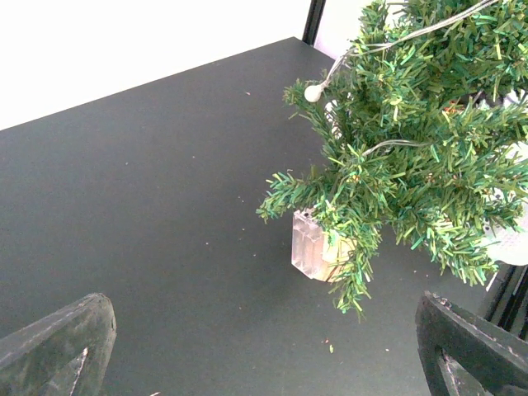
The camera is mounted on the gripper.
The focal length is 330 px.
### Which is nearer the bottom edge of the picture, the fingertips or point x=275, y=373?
point x=275, y=373

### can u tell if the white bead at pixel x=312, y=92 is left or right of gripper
right

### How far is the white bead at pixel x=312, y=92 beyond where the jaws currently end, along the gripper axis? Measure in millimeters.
about 246 mm

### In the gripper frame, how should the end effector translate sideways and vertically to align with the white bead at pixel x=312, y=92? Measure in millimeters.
right 40 mm; up 31 mm

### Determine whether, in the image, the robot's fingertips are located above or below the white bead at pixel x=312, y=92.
below

